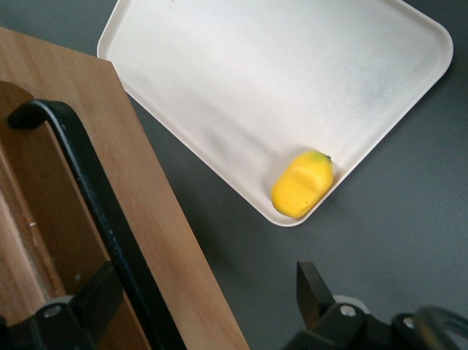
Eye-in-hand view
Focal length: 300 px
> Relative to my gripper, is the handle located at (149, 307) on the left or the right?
Left.
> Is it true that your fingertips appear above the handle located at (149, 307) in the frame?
Yes.
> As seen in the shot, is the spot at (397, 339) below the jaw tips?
Yes.
